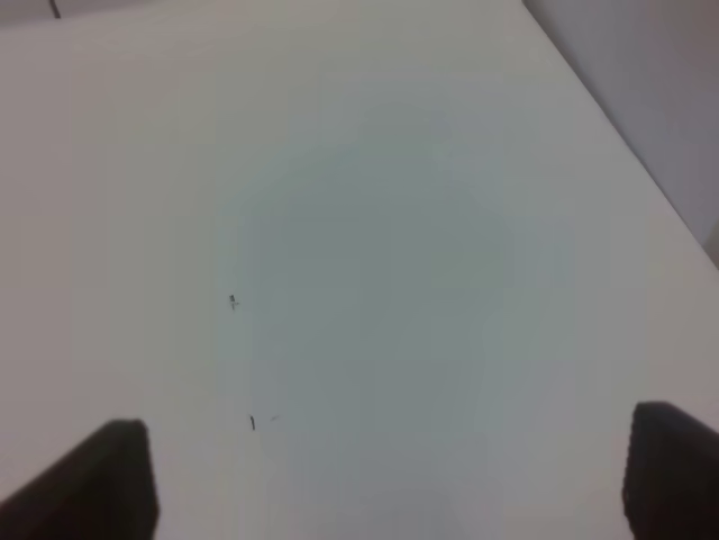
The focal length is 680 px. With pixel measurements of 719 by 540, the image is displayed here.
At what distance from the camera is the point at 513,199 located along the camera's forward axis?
19.77 inches

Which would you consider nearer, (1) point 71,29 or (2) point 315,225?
(2) point 315,225

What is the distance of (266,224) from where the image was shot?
48.9 cm

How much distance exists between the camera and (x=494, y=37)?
631mm

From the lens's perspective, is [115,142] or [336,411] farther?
[115,142]

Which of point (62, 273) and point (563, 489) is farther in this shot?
point (62, 273)

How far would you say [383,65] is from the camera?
60.5 cm

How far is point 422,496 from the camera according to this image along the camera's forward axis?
36.6 cm

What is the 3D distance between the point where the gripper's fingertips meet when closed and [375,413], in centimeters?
28.1

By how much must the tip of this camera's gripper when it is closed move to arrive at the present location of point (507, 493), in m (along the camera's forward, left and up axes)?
(0.247, -0.075, -0.088)

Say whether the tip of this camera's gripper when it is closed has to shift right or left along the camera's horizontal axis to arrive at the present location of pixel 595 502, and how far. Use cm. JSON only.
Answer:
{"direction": "right", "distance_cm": 12.0}

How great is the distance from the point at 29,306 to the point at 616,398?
1.205 ft

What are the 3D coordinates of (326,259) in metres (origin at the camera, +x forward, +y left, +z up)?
(0.469, 0.024, 0.008)

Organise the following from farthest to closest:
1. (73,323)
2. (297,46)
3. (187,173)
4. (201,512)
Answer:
(297,46) → (187,173) → (73,323) → (201,512)

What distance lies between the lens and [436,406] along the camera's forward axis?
399 mm

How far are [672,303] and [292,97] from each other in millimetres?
335

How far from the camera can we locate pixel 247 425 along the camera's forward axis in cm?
39.2

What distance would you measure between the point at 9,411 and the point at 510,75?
0.46 meters

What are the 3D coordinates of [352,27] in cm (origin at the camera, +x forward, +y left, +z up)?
(64.3, 0.9, 22.7)

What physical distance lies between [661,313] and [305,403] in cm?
23.2

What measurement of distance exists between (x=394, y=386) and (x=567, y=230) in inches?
6.92

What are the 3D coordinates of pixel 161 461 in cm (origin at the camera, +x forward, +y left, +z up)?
(37.9, 11.0, -10.5)

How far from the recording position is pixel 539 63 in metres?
0.61

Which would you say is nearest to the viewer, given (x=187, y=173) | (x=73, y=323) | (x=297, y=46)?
(x=73, y=323)

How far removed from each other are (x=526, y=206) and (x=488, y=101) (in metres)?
0.12

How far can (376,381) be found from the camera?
0.41 metres

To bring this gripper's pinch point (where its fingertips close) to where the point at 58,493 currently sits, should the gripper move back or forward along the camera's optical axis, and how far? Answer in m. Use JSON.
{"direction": "back", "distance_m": 0.029}
